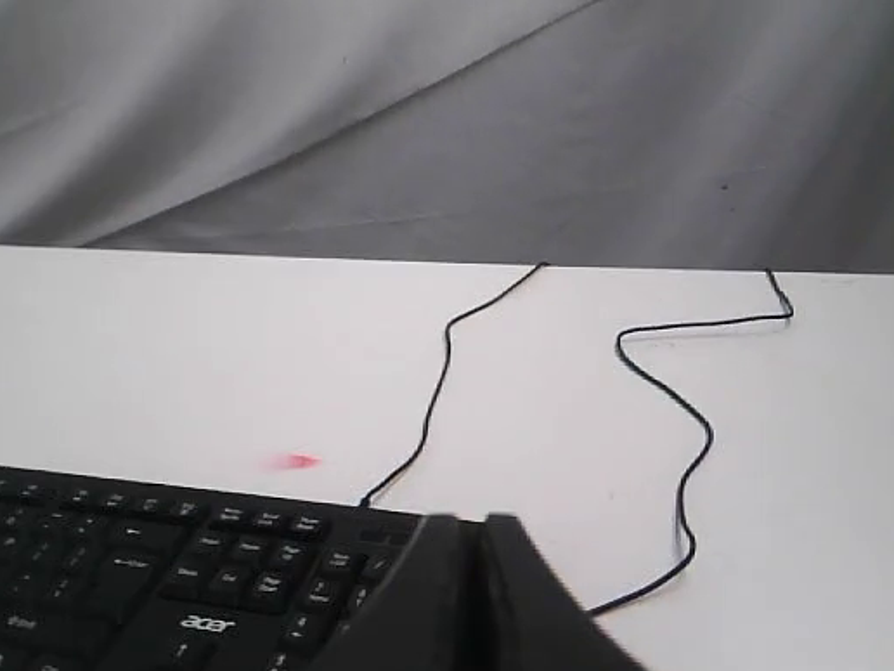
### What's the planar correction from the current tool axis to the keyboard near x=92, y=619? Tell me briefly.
Move the gripper 145mm to the left and 134mm down.

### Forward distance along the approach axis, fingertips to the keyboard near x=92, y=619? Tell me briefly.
Looks like 187mm.

